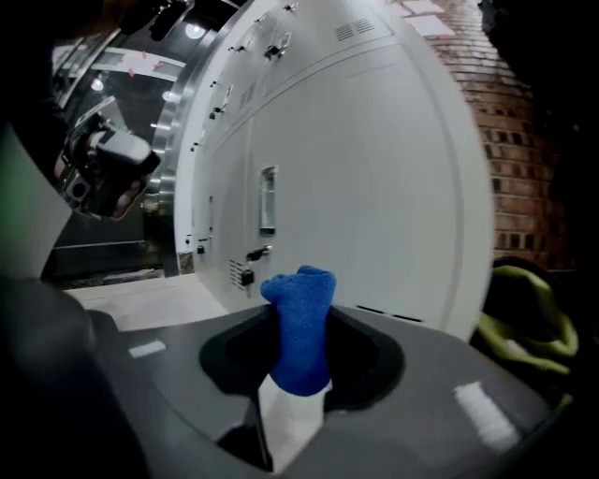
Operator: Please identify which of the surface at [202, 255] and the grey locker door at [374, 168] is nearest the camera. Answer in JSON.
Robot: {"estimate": "grey locker door at [374, 168]"}
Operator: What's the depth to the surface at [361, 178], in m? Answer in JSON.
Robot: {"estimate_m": 0.129}
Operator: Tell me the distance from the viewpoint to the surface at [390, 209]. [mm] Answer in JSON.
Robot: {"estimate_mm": 115}
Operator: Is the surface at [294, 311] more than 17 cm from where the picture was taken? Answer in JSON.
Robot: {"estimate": false}
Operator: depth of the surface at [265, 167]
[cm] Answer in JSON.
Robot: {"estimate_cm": 21.7}
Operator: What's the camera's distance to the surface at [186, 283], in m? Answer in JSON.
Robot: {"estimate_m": 0.519}
